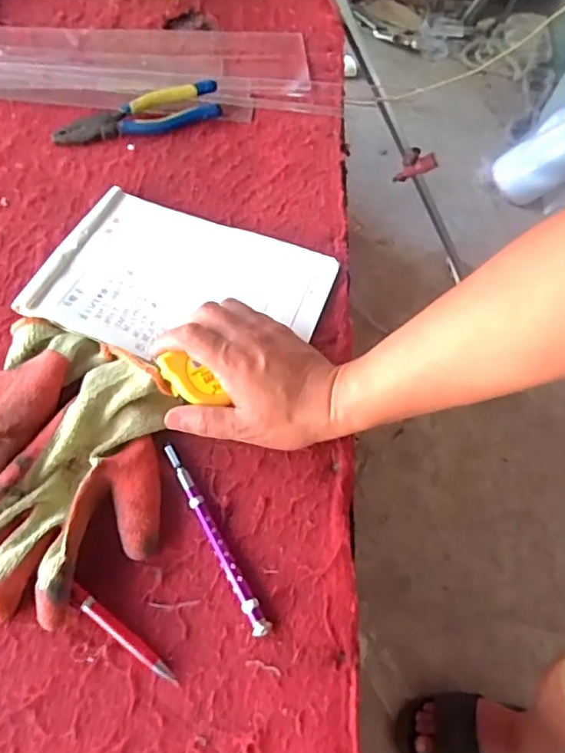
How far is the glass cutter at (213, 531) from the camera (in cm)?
45.4
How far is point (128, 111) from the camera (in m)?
0.657
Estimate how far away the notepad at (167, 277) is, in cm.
56.5
